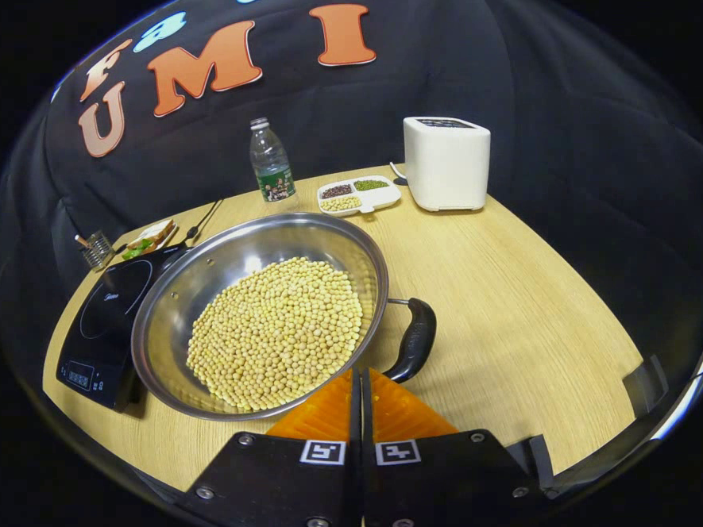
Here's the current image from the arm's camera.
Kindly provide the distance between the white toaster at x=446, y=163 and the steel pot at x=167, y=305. 44.5 cm
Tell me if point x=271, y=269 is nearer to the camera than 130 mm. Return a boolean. false
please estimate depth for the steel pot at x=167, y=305 24.6 cm
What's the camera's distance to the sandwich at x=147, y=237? 45.7 cm
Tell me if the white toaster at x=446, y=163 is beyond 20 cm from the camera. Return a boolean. true
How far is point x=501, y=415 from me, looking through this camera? 14.2 cm
